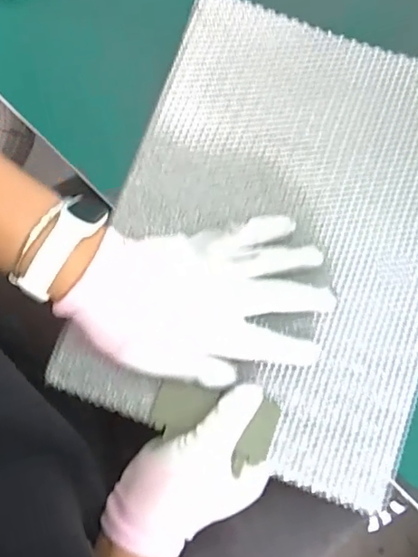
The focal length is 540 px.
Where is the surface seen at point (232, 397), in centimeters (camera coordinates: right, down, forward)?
(1.6, 8.0, 36.6)

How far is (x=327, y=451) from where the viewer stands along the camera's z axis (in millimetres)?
369

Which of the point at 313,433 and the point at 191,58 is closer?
the point at 313,433

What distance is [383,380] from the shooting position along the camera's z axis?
37.7 centimetres

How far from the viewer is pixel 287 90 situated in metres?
0.427

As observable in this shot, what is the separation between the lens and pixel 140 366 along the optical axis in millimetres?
359

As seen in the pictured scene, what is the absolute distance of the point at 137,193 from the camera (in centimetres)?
41.7

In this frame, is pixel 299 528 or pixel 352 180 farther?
pixel 299 528

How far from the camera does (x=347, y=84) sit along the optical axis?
1.388 ft

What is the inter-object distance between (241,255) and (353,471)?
0.165 m

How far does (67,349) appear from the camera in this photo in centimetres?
40.2

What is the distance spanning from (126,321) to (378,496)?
0.670 ft

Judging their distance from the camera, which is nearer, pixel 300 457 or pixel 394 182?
pixel 300 457

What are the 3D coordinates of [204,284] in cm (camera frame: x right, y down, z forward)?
(-0.3, 0.4, 36.8)

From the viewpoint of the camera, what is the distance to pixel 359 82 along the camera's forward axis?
42.2 cm

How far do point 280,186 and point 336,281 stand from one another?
0.085 meters

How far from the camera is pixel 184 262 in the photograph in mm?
371

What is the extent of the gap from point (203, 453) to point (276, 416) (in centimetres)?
5.8

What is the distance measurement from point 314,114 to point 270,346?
18.7 centimetres

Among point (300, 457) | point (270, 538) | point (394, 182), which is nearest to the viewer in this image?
point (300, 457)

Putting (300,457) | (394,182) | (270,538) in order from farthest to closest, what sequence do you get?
(270,538) > (394,182) > (300,457)

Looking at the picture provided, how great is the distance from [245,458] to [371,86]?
296 millimetres

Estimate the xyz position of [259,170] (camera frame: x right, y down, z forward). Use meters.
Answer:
(0.039, -0.084, 0.420)
